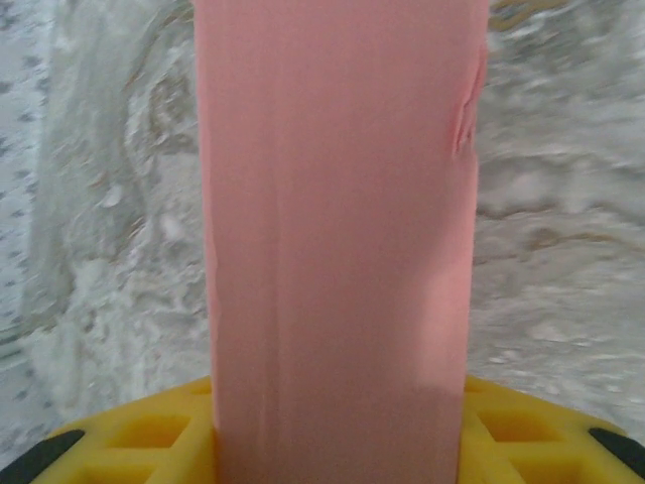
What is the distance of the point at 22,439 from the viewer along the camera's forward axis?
45.9 cm

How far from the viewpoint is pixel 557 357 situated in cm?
13.9

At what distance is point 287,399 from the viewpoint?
2.43 inches

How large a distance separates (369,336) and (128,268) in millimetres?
283

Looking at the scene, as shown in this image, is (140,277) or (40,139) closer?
(140,277)

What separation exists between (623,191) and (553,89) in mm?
38

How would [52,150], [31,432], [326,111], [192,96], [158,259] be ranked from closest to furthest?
[326,111] → [192,96] → [158,259] → [52,150] → [31,432]

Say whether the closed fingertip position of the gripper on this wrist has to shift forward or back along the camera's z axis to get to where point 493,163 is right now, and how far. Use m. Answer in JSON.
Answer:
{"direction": "forward", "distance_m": 0.044}

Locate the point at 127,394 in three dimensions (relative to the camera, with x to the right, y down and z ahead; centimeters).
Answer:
(-17.7, 13.4, 34.6)

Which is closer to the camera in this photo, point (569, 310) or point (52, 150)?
point (569, 310)

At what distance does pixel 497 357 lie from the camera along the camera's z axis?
0.15 metres

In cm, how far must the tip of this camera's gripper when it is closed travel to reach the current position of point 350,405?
3.3

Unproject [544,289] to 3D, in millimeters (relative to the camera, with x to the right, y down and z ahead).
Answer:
(76, 16, 137)

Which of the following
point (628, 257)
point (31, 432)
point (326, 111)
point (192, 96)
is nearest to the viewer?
point (326, 111)

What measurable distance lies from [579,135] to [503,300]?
6.1 centimetres

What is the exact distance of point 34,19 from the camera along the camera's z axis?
29.2 cm

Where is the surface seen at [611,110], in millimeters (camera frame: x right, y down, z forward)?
(84, -39, 116)

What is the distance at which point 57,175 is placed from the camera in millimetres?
328

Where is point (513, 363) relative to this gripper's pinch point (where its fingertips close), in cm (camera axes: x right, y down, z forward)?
(6.9, 1.1, 5.6)

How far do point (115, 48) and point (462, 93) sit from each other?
0.862 feet

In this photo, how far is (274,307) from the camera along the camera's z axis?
0.06 meters

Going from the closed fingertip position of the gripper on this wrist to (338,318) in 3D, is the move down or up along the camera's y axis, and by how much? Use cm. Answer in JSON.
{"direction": "up", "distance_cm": 2.4}

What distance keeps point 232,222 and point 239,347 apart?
0.064 feet

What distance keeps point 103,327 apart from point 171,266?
13.7cm

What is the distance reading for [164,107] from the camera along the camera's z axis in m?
0.23

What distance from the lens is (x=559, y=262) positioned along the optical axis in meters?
0.13

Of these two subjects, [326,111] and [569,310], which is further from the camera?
[569,310]
